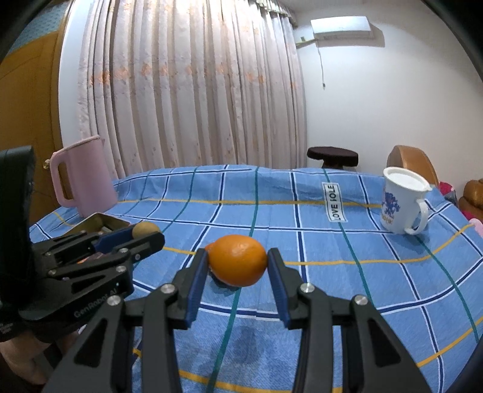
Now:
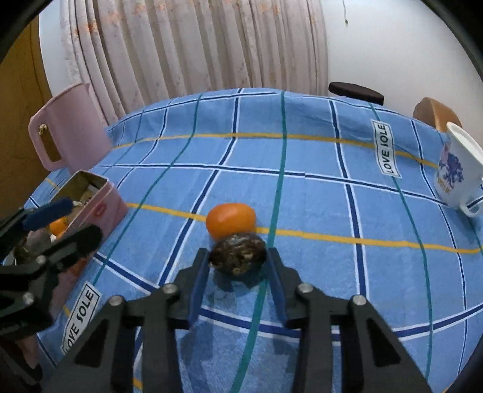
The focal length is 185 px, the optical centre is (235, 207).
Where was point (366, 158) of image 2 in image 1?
[317, 212]
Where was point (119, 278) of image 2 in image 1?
[137, 289]
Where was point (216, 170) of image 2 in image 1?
[207, 226]
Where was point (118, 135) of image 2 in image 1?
[124, 191]
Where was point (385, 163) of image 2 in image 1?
[334, 214]
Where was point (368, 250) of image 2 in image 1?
[310, 268]
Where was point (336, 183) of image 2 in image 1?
[291, 231]
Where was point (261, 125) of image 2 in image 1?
[240, 194]
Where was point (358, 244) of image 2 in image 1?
[302, 265]
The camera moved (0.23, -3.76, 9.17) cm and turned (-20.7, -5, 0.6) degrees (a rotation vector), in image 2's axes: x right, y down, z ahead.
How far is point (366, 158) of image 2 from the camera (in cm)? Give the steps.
In image 1: (317, 212)
Lens distortion: too large to triangulate
Depth ≈ 20.0 cm
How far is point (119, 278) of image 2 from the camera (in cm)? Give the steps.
In image 1: (137, 289)
Lens distortion: too large to triangulate
Depth ≈ 13.8 cm
